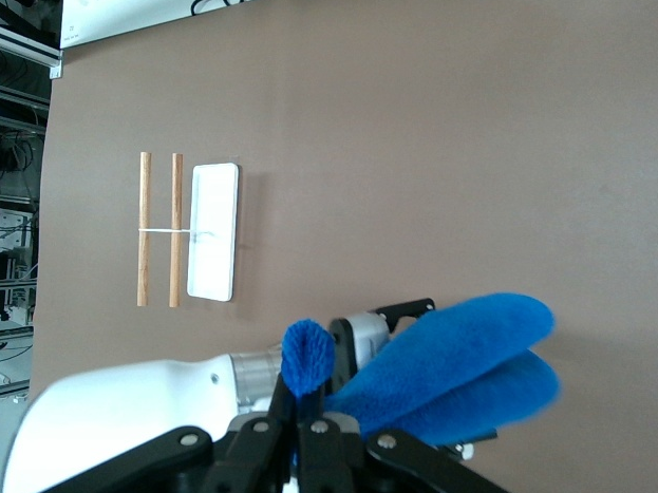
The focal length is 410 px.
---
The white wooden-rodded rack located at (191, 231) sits 75.1 centimeters from the camera.
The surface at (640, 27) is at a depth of 42.3 centimeters.
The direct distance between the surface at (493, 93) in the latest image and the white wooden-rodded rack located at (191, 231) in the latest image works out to 54.4 centimeters.
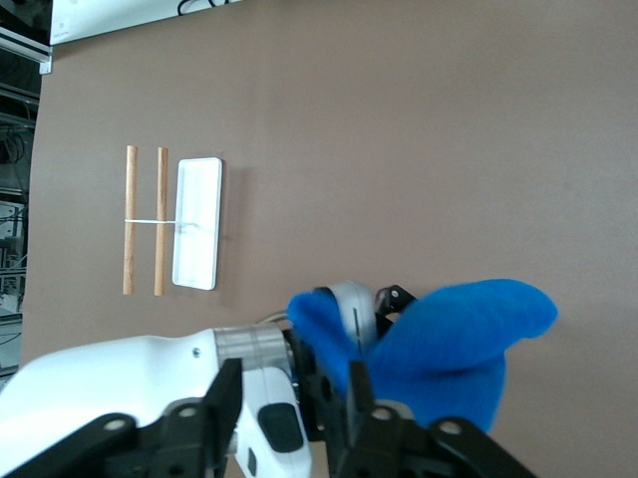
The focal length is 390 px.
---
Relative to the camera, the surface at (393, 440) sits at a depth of 10.2 centimeters.
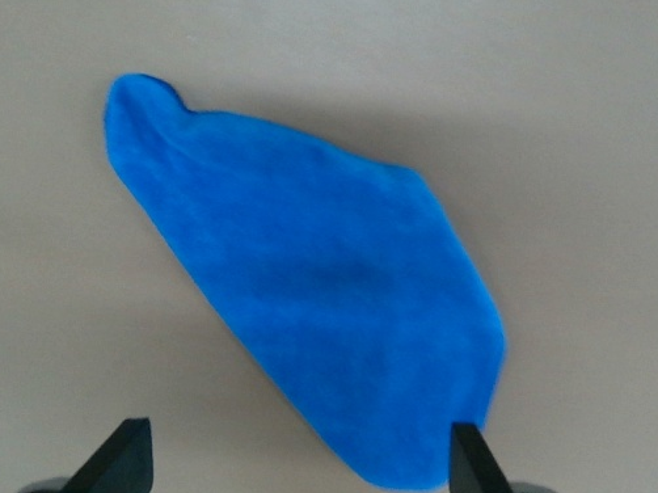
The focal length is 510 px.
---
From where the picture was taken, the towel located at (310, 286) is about 35.9 centimeters away.
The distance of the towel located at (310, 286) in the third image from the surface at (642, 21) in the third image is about 26.8 centimeters.
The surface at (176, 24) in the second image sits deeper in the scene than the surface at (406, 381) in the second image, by 54.9 centimeters.
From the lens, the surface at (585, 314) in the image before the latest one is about 42.7 centimeters away.
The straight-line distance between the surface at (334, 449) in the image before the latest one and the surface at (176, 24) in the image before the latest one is 85.1 centimeters.
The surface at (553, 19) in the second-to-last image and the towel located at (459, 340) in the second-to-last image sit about 43.2 centimeters from each other.
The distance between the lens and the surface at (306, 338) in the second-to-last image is 26.8 centimeters.
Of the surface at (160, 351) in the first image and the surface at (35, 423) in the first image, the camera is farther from the surface at (160, 351) in the first image.
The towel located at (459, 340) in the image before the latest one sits 22.6 centimeters from the camera.
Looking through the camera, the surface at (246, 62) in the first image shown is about 71.0 centimeters away.
